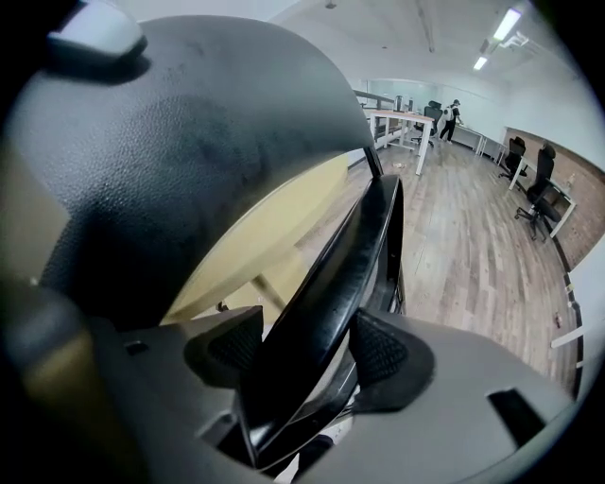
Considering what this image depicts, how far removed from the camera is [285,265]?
24.83 inches

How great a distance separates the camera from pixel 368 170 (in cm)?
184.2

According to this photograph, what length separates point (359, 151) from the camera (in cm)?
218.5
